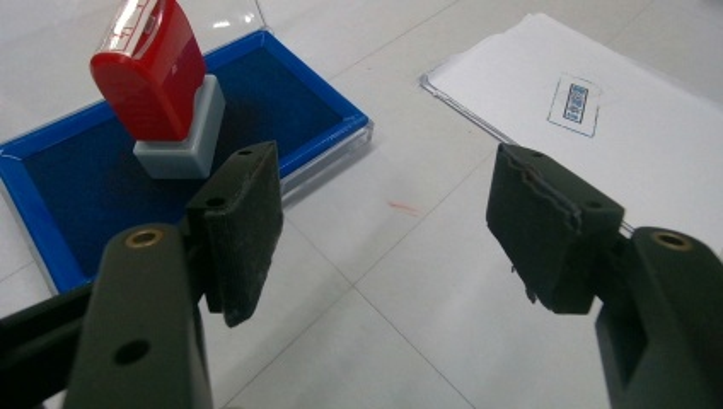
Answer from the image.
What's the camera's distance to the stamp at (154,77), in inches? Roughly is fine. Approximately 4 inches.
What's the distance to the spot at pixel (648,84) from the camera position, in inches? Roughly is fine. Approximately 8 inches.
Is the spot at pixel (362,266) out past 12 inches from the camera? No.
From the camera's point of view, which is nearer: the spot at pixel (430,239) or the spot at pixel (430,58)? The spot at pixel (430,239).
The spot at pixel (699,34) or the spot at pixel (335,184): which one is nearer the camera? The spot at pixel (335,184).
If I'm looking through this camera, how far away is the spot at pixel (69,181), in inches? Roughly is fine. Approximately 6 inches.
